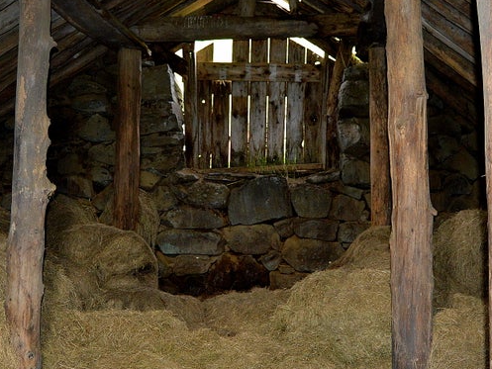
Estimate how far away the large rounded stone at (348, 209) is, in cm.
793.0
